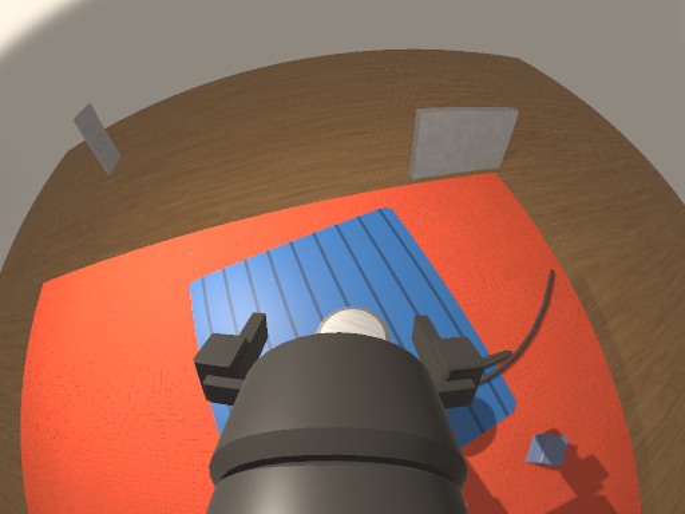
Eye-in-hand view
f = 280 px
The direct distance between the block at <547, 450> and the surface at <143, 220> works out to 2.43 m.
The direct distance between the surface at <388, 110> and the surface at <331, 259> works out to 2.43 m.
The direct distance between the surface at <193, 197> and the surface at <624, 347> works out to 3.05 m.
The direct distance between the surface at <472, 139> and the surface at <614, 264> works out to 1.34 m.
